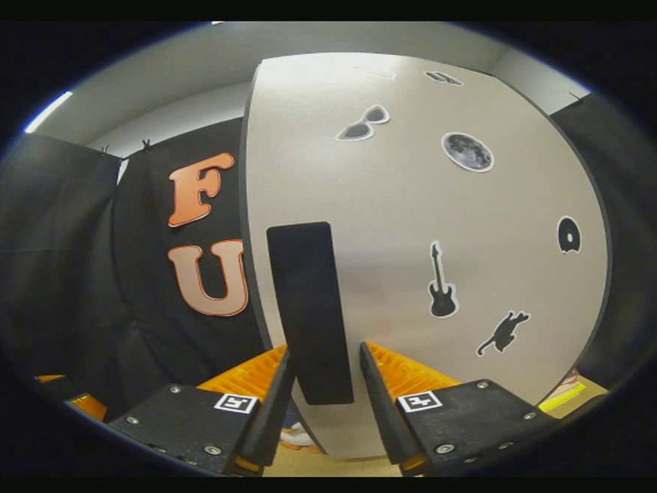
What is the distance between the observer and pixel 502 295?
15.2cm

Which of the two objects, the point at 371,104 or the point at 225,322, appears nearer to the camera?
the point at 371,104

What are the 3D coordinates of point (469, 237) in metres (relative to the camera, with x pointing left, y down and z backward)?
(-0.108, -0.008, -0.159)

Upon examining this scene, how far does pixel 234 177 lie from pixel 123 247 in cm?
31.9

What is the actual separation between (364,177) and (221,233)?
0.403 m

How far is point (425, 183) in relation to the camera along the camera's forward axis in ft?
0.531

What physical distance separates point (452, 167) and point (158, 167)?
584 millimetres

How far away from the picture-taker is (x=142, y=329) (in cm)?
37.8

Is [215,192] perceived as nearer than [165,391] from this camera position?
No

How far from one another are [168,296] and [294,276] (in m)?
0.451

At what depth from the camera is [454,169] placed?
16.3 centimetres

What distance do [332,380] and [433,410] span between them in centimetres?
8.1

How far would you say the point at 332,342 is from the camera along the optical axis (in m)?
0.126

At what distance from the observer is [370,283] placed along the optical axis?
0.152m

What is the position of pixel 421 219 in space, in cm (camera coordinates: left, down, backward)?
(-6.7, -2.2, -15.9)

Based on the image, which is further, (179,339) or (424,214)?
(179,339)

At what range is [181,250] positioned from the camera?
0.432m

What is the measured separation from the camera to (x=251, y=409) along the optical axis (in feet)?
0.205

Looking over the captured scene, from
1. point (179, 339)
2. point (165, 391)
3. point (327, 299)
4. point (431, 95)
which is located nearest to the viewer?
point (165, 391)

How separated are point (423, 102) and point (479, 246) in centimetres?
15.6

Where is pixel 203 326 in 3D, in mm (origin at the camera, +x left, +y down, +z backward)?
(270, 194, -432)

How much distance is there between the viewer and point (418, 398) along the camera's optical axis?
0.221 feet

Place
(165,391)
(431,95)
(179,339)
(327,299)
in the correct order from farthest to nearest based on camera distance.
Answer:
1. (179,339)
2. (431,95)
3. (327,299)
4. (165,391)
